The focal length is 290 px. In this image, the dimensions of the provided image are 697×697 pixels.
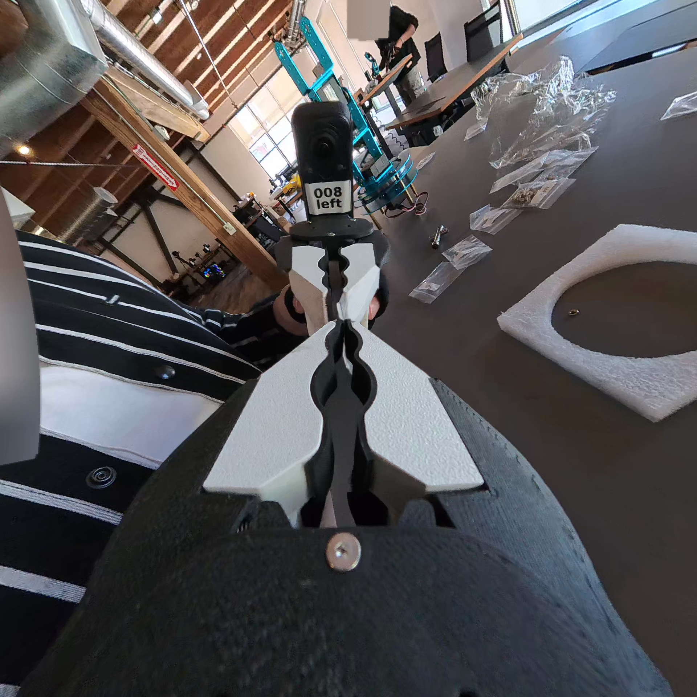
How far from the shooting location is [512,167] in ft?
1.320

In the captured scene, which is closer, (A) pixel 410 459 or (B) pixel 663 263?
(A) pixel 410 459

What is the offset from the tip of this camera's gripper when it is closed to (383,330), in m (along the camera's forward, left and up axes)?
(0.197, -0.043, 0.009)

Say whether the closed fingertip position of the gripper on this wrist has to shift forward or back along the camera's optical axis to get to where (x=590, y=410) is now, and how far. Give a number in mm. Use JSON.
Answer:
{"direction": "forward", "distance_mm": 19}

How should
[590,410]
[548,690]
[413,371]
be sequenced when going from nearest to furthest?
[548,690] → [413,371] → [590,410]

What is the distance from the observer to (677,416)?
0.148 meters

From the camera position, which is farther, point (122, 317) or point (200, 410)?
point (122, 317)

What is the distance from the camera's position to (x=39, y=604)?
0.124m

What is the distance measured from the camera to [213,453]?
0.072 metres

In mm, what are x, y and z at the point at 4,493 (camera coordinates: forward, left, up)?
(141, 166, -70)

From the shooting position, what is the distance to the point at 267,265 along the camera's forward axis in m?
3.696

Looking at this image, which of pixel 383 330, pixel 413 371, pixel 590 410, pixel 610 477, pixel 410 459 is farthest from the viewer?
pixel 383 330

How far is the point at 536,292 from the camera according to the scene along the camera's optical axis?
0.771 ft

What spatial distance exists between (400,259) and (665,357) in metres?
0.323

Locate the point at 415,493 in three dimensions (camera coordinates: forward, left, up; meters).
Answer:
(0.064, -0.015, -0.032)

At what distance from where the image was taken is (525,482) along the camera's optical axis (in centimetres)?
6.5

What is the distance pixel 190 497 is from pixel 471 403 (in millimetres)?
203

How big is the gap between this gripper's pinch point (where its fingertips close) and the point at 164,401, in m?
0.162

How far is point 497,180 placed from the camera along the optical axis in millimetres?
399

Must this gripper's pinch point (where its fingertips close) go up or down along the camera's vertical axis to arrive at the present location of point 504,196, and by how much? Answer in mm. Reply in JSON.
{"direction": "up", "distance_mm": 180}

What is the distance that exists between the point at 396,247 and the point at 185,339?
0.337m

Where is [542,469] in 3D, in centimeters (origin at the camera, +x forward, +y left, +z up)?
(16.9, -11.2, -7.0)

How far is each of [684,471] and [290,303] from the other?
0.294 meters

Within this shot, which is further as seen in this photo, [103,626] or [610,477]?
[610,477]

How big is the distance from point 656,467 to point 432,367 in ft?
0.492

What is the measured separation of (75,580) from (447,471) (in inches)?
7.12

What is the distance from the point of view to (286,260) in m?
0.211
